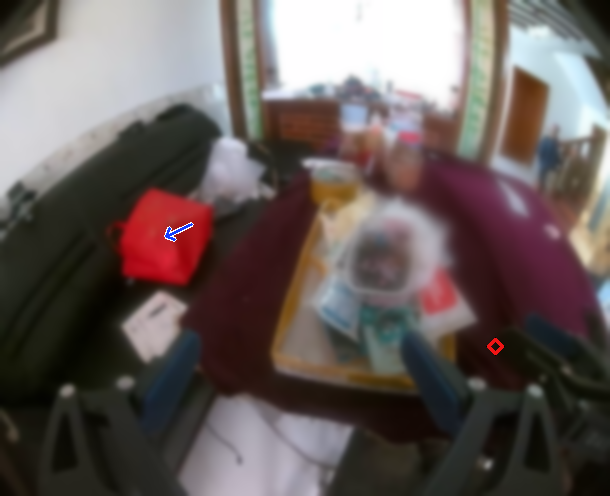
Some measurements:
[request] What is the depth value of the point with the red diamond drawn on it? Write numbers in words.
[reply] Two hundred thirty-seven millimetres.
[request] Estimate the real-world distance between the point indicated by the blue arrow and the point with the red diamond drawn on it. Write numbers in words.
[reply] Eight hundred forty-two millimetres.
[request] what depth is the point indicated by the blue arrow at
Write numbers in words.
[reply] Six hundred seventy-seven millimetres.
